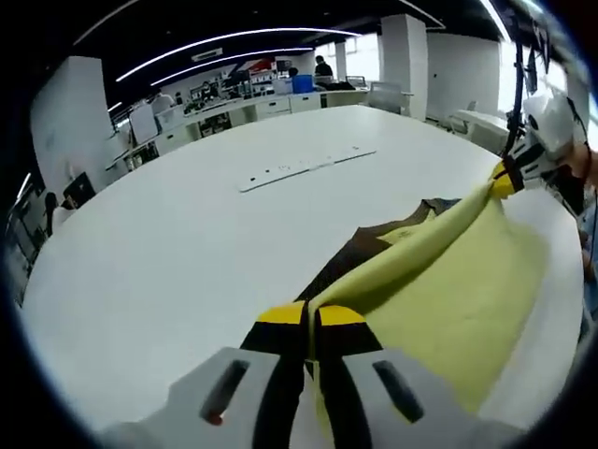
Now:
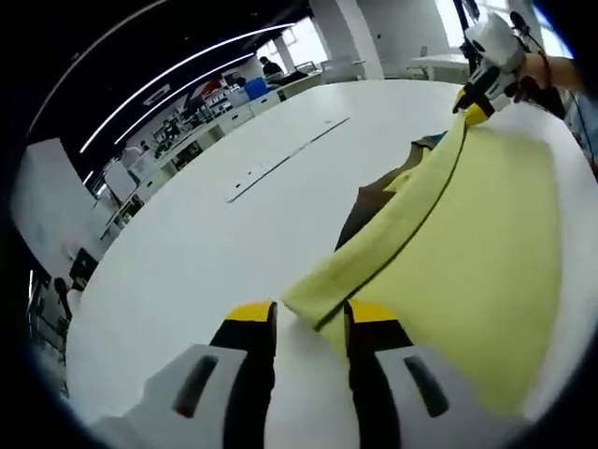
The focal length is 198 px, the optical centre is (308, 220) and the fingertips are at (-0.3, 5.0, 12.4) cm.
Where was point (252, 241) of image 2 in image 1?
[248, 239]
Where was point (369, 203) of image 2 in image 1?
[359, 246]
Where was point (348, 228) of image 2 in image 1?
[334, 261]
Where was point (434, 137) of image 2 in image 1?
[445, 202]
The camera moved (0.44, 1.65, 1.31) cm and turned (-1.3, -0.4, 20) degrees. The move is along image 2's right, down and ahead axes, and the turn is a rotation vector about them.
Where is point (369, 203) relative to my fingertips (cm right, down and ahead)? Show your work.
In image 1: (359, 246)
Lens distortion: small
Corrected for the turn = (359, 246) rotated by (1.3, 0.4, -20) degrees = (365, 222)
Shift in y = 222 - 203 = 19 px
Pixels from centre = 222 - 220 = 2 px
Depth = (focal length × move down - pixels from centre × move ahead) / shift = (198 × 1.65 - 2 × 1.31) / 19 = (326.7 - 2.62) / 19 = 324.08 / 19 = 17.1 cm
Right of the camera ≈ 5.5 cm
Down from the camera ≈ -1.5 cm
From the fingertips = (right, down, depth) - fingertips = (5.5, -1.5, 17.1) - (-0.3, 5.0, 12.4) = (5.8, -6.5, 4.7) cm
Is that point where the fingertips would close? no
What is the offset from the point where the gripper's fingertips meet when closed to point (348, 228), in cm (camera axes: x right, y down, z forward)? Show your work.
In image 1: (334, 261)
Lens distortion: small
Corrected for the turn = (334, 261) rotated by (1.3, 0.4, -20) degrees = (347, 245)
Shift in y = 245 - 228 = 17 px
Pixels from centre = 245 - 220 = 25 px
Depth = (focal length × move down - pixels from centre × move ahead) / shift = (198 × 1.65 - 25 × 1.31) / 17 = (326.7 - 32.75) / 17 = 293.95 / 17 = 17.3 cm
Right of the camera = (x - centre x) × depth / focal length = (348 - 308) × 17.3 / 198 = 3.5 cm
Down from the camera = (y - centre y) × depth / focal length = (228 - 220) × 17.3 / 198 = 0.7 cm
From the fingertips = (right, down, depth) - fingertips = (3.5, 0.7, 17.3) - (-0.3, 5.0, 12.4) = (3.8, -4.3, 4.9) cm
Is that point where the fingertips would close? no
